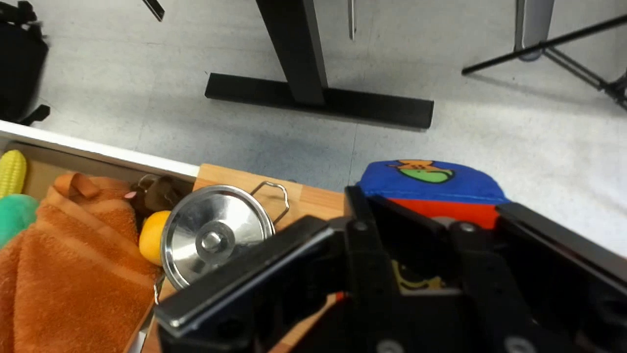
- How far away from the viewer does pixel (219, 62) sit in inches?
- 42.6 inches
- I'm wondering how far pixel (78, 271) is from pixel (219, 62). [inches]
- 33.2 inches
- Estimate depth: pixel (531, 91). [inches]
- 35.4 inches
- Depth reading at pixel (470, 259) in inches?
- 3.8 inches
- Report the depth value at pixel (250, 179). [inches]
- 14.0 inches
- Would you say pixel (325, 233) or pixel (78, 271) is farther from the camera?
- pixel (78, 271)
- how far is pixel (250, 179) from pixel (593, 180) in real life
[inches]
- 33.0 inches
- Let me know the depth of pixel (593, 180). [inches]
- 32.2 inches
